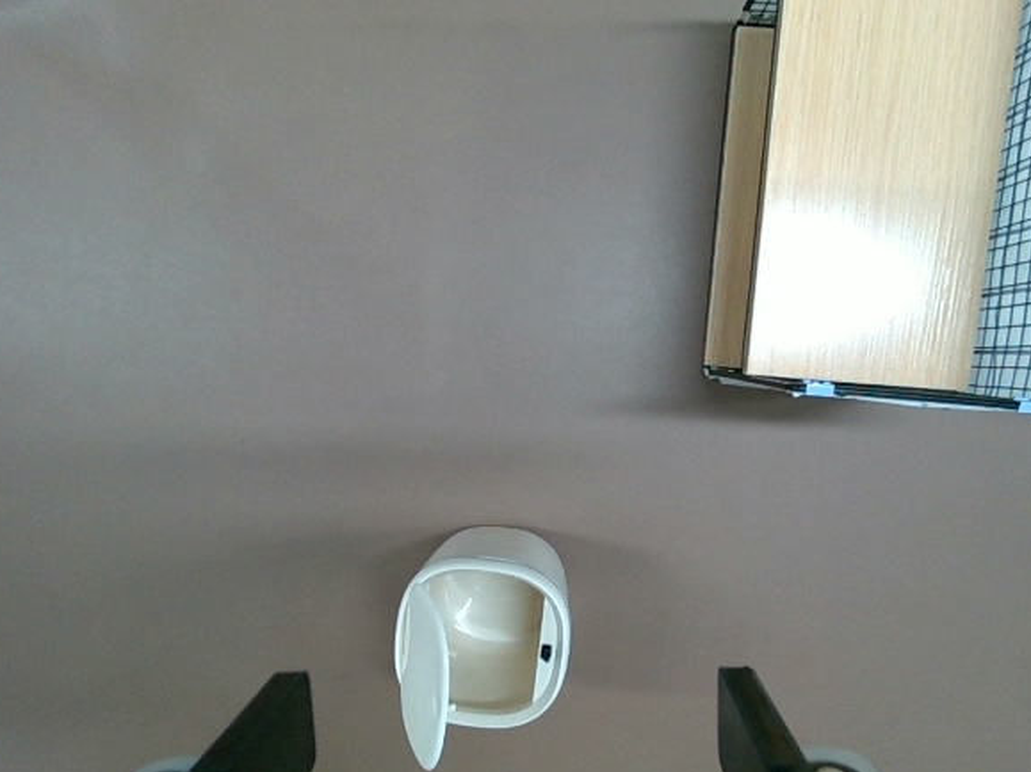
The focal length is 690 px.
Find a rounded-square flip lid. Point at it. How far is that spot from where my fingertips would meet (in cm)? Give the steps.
Where the fingertips would meet: pixel (522, 663), depth ≈ 15.5 cm
Rounded-square flip lid: pixel (424, 730), depth ≈ 46.9 cm
Ahead = object depth − fingertip depth = 46.9 − 15.5 = 31.4 cm
Right of the fingertips ≈ -8.7 cm
Down from the fingertips ≈ 15.5 cm
Straight-line distance = √(ahead² + right² + down²) = √(31.4² + (-8.7)² + 15.5²) = 36.1 cm
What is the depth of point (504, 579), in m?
0.62
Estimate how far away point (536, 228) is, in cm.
61.2
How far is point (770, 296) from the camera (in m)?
0.46
